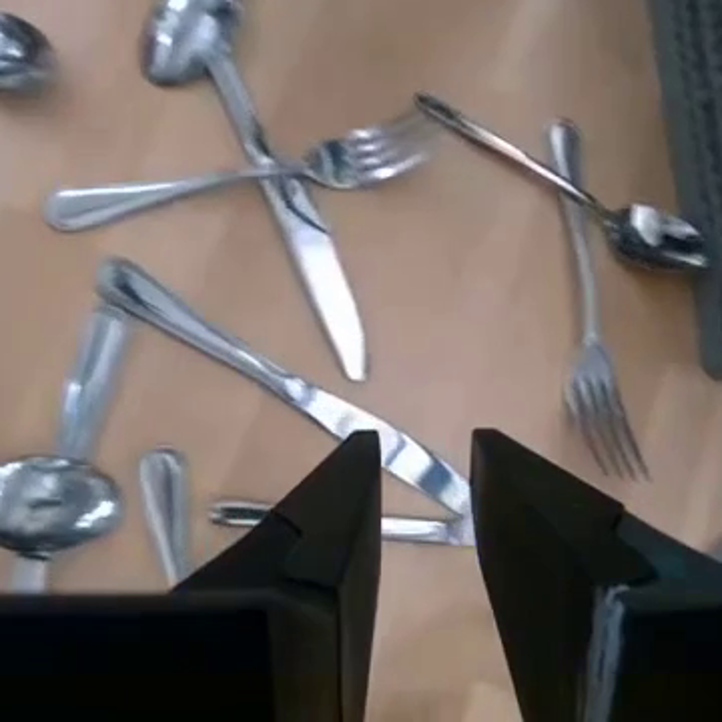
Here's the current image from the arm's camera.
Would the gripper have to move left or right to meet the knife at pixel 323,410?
left
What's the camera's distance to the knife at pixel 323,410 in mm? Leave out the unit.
303
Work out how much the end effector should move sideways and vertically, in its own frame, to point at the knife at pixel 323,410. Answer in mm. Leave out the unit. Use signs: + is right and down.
-28, 73
